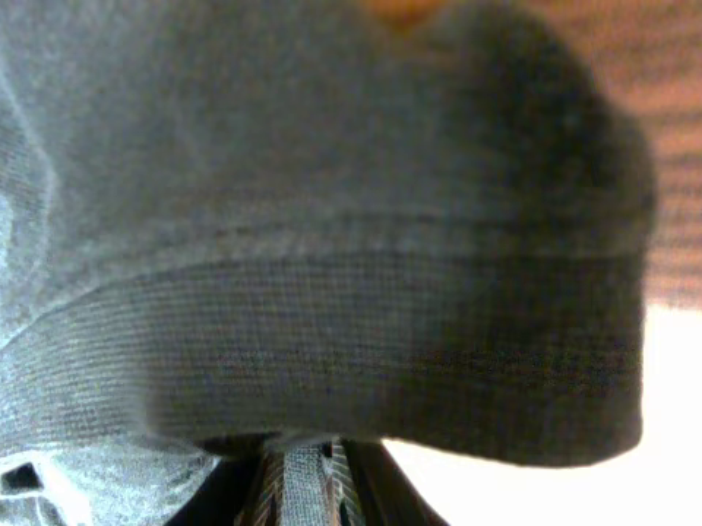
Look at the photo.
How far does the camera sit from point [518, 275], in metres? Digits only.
0.067
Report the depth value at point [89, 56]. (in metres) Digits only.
0.071
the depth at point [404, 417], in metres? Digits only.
0.073
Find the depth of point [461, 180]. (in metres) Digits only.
0.065
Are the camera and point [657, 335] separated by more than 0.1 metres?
Nope.
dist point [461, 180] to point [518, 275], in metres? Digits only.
0.015
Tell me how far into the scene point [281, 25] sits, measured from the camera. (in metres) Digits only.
0.063
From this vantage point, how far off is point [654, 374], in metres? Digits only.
0.077
